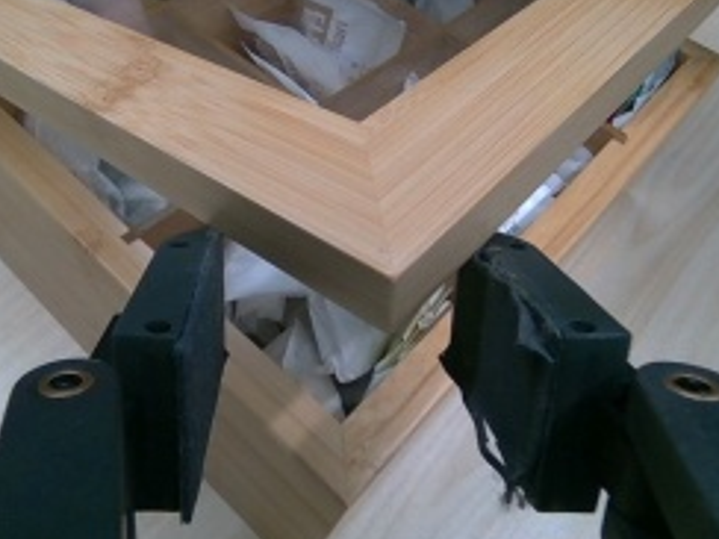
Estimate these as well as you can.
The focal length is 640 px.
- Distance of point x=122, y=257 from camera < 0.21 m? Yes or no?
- yes
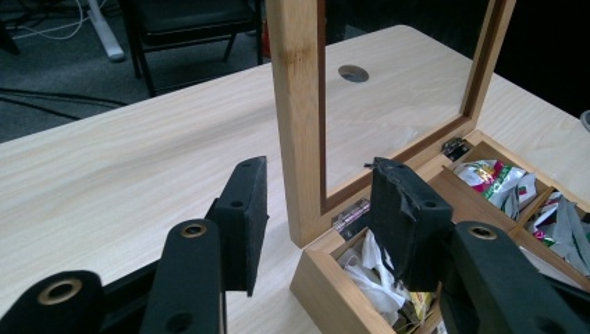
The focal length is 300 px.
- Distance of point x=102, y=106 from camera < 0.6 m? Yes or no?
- no
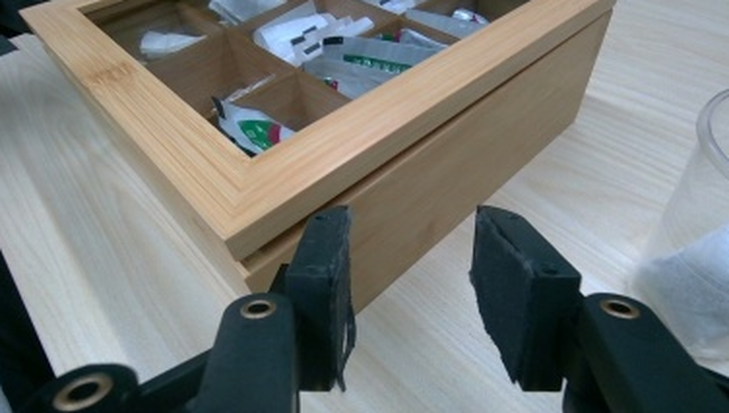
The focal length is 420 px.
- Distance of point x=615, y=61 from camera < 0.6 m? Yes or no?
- yes
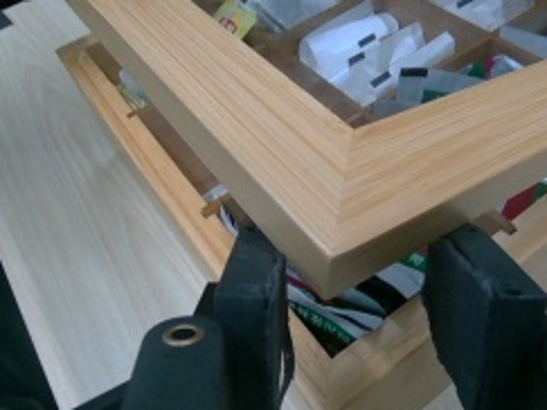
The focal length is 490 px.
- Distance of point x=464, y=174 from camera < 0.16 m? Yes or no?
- yes
